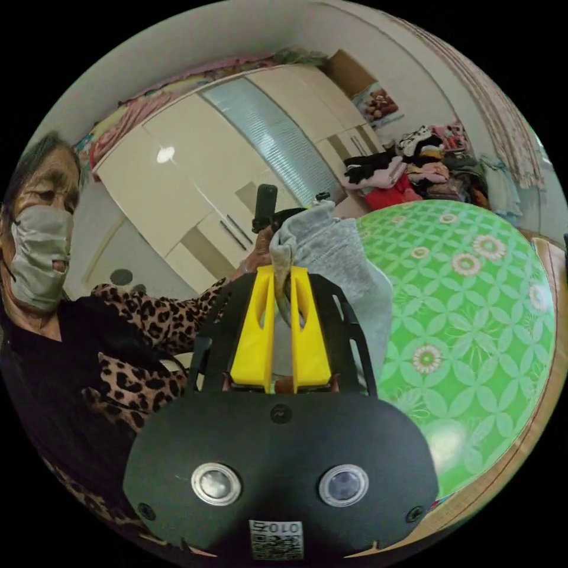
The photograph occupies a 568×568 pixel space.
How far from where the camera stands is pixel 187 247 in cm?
102.6

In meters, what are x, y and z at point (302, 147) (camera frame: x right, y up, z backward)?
(0.151, 1.191, -1.084)

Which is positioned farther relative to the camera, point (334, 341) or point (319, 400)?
point (334, 341)

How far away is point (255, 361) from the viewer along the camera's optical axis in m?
0.066

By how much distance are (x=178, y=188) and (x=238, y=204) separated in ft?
1.498

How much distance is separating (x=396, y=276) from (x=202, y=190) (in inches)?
48.62

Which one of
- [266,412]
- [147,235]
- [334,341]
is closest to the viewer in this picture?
[266,412]

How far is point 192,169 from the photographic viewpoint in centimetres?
87.5

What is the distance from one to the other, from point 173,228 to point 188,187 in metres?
0.307

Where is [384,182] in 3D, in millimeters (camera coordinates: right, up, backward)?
(747, 796, -953)

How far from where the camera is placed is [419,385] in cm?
22.0

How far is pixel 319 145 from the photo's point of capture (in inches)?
44.08

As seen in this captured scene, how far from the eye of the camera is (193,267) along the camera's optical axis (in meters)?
1.076

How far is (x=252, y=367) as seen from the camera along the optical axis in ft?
0.208

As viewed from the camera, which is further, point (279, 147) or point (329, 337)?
point (279, 147)

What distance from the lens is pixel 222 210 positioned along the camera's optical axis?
1.037 metres

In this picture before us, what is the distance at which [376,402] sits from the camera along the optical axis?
45 millimetres

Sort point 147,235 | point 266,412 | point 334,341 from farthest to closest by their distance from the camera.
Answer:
point 147,235 → point 334,341 → point 266,412

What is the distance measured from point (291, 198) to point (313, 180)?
0.271 m

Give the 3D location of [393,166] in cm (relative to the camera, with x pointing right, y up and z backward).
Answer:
(84.8, 94.8, -90.2)

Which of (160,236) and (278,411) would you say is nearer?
(278,411)

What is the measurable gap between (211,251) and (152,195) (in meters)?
0.630

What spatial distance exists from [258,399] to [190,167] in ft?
4.520
